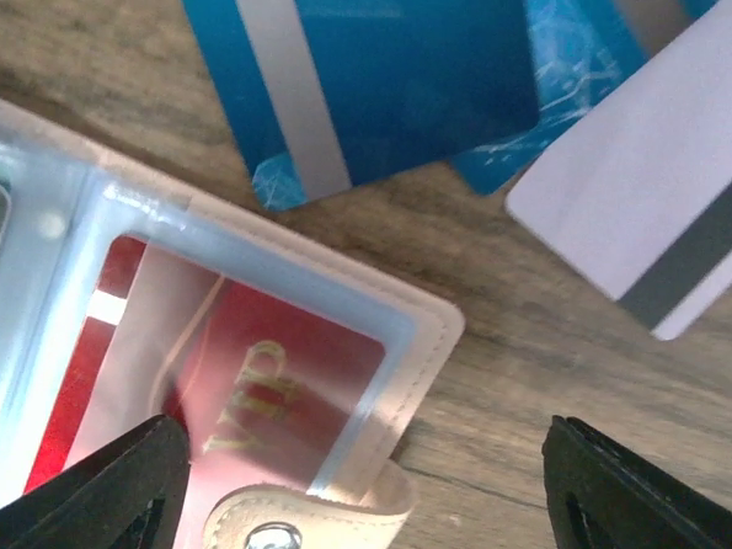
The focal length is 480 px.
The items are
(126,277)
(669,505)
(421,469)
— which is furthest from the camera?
(421,469)

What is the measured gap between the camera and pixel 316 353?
0.093 m

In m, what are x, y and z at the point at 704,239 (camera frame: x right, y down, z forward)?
(0.071, -0.007, 0.101)

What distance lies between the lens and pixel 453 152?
88 mm

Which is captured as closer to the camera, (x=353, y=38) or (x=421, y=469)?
(x=353, y=38)

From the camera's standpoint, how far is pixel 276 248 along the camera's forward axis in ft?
0.288

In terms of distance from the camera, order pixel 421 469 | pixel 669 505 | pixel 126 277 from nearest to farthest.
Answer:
pixel 669 505 → pixel 126 277 → pixel 421 469

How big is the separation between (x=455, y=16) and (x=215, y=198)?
0.052 meters

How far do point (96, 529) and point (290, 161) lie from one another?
0.063 m

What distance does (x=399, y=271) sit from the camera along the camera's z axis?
9.6 cm

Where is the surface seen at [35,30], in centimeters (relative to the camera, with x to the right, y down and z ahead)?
(-5.3, -3.9, 7.5)

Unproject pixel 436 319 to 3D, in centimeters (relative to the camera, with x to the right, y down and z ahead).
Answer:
(1.4, 0.9, 9.6)

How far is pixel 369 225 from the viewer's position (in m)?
0.092

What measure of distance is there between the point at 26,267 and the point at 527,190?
0.090m

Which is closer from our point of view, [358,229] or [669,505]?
[669,505]

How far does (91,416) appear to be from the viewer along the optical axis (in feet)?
0.301

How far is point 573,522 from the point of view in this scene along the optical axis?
0.083 meters

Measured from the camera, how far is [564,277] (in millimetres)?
101

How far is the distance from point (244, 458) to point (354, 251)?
4.9 centimetres

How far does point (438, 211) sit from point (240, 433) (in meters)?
0.060

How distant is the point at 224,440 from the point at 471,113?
3.12 inches

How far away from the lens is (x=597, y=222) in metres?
0.097
